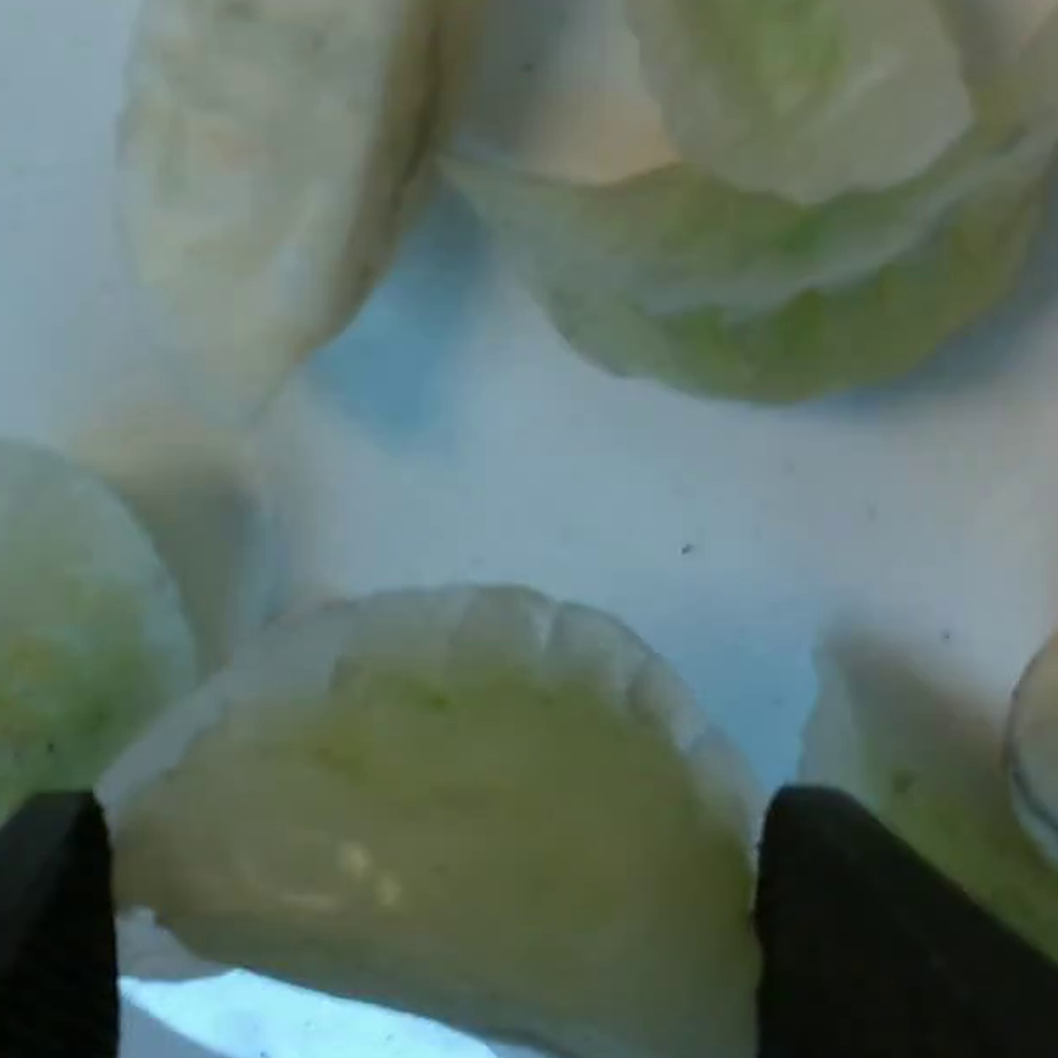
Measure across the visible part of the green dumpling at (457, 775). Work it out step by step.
Actual size ≈ 3.3 cm
Endpoints: (407, 1012), (497, 587)
Size in pixels = sqrt((497 - 407)^2 + (1012 - 587)^2) = 434 px
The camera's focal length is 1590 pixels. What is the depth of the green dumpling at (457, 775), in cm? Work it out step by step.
Depth = focal length * actual size / size in pixels = 1590 * 3.3 / 434 = 12.1 cm
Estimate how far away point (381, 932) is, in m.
0.109
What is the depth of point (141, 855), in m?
0.115
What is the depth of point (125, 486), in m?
0.170
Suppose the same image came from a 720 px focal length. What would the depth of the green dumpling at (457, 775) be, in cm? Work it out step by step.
Depth = focal length * actual size / size in pixels = 720 * 3.3 / 434 = 5.5 cm
